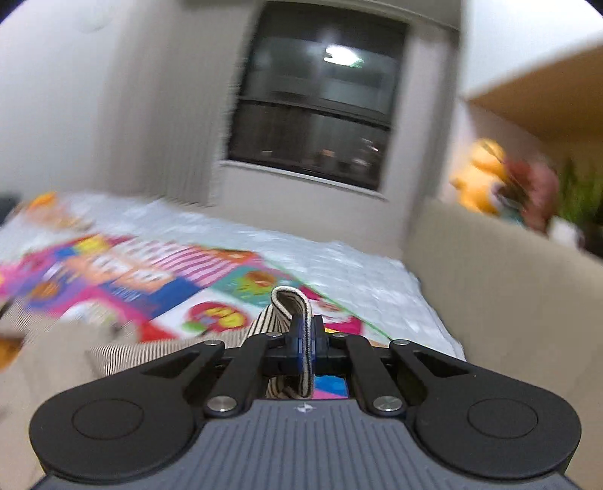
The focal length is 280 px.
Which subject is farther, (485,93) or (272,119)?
(272,119)

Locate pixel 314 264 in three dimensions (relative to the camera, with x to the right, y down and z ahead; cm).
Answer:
(3.6, 2.8, 95.5)

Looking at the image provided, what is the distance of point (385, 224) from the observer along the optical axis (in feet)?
6.701

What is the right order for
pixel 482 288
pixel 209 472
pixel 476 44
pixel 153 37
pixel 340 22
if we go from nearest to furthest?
pixel 209 472
pixel 482 288
pixel 476 44
pixel 153 37
pixel 340 22

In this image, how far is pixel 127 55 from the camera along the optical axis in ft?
4.182

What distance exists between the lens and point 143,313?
0.465 metres

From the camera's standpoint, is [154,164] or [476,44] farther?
[154,164]

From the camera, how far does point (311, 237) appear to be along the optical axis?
2.126 m

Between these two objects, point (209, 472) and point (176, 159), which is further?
point (176, 159)

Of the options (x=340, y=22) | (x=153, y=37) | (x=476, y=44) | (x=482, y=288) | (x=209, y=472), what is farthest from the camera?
(x=340, y=22)

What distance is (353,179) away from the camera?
2077 millimetres

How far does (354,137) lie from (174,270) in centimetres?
180.0

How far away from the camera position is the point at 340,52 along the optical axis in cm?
182.2

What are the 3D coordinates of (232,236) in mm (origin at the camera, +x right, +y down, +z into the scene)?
(-278, -78, 1073)

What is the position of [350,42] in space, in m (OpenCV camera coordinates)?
(0.377, -1.738, 1.782)

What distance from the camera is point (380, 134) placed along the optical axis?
6.494ft

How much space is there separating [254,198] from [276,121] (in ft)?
2.097

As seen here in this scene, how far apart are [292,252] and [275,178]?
3.921ft

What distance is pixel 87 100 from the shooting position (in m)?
1.139

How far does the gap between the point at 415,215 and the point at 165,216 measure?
1.642 metres

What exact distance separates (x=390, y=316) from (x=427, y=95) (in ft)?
6.152

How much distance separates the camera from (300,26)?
1779 mm

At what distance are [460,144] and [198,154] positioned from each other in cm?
178.1
